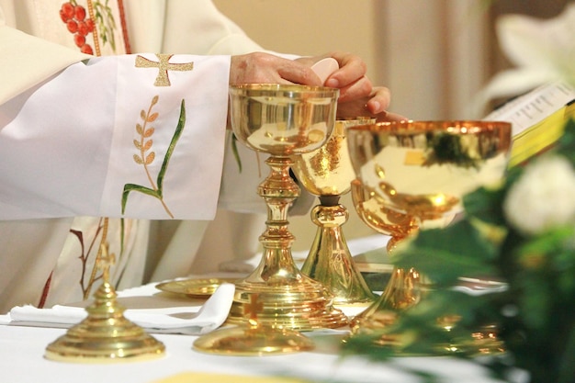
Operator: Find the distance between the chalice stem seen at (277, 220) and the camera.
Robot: 138.6 centimeters.
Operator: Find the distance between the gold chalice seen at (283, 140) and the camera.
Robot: 132.1 centimeters.
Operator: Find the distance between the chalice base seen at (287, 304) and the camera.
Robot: 135.4 centimeters.
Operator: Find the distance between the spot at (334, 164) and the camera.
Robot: 149.8 centimeters.
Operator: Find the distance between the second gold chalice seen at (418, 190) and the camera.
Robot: 113.2 centimeters.
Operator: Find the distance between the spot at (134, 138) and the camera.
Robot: 162.6 centimeters.
